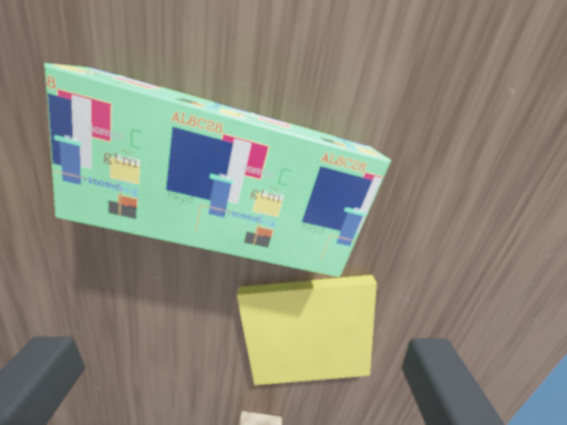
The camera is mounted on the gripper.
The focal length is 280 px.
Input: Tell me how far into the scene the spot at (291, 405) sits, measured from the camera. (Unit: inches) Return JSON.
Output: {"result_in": 9.1}
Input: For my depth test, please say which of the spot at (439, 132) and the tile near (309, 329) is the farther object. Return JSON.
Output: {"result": "tile near (309, 329)"}
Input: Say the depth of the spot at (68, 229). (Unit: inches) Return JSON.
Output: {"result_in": 6.2}
